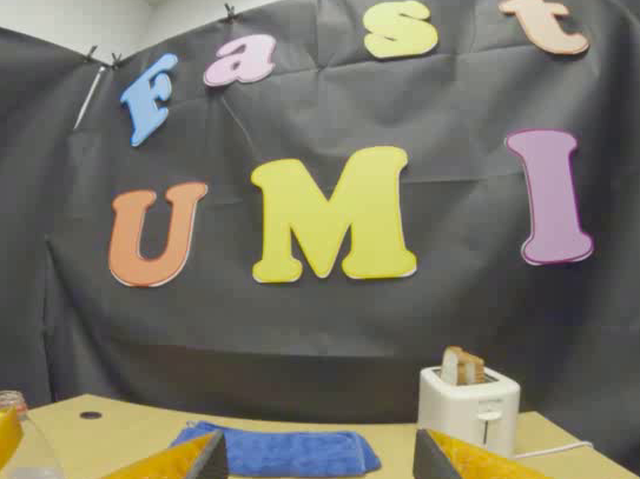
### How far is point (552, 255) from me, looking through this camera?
~59.9 centimetres

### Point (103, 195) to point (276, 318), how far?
~71.5 centimetres

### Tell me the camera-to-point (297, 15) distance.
~100.8 centimetres

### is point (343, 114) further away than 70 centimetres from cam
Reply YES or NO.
YES

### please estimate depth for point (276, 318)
~75.6 centimetres

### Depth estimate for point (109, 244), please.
~94.1 centimetres

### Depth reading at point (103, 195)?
~101.0 centimetres

